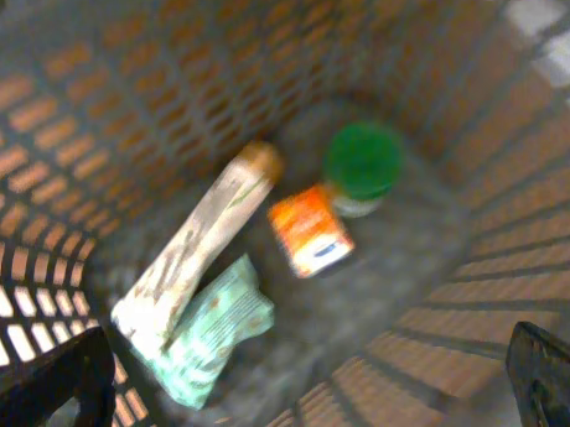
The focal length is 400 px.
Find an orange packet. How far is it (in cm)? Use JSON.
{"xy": [314, 237], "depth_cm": 37.8}
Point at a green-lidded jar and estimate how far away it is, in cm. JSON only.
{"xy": [363, 155], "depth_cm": 35.2}
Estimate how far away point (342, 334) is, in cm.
38.2
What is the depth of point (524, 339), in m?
0.089
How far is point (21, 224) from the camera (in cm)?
28.8
